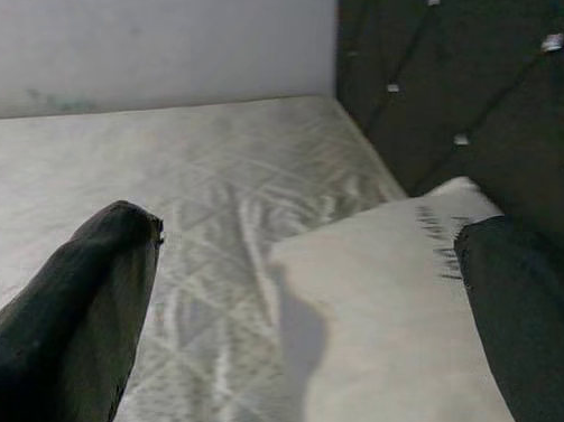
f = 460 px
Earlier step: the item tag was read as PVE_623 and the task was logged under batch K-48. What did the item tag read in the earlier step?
The item tag read PVE_623.
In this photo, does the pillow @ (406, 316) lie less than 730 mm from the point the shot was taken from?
Yep.
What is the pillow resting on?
The mattress
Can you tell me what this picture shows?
Two dark gripper fingers are held over a pale quilted mattress with a white pillow on it, beside a dark padded headboard and a plain wall.
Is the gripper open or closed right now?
Open
